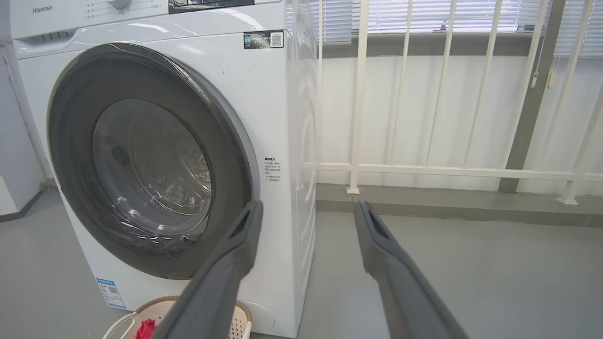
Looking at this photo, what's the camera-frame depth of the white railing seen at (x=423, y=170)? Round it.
roughly 119 centimeters
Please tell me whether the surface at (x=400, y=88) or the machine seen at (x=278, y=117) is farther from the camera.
the surface at (x=400, y=88)
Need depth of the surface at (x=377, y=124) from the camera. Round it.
roughly 123 centimeters
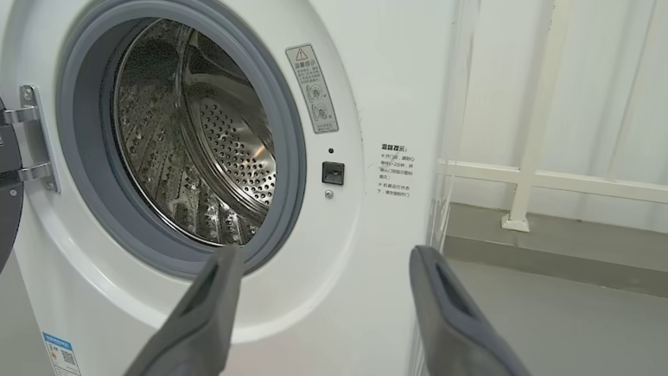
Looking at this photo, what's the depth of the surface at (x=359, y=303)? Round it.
roughly 43 centimeters
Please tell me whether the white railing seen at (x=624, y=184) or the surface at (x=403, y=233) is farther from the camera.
the white railing seen at (x=624, y=184)
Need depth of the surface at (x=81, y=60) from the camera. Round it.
roughly 46 centimeters
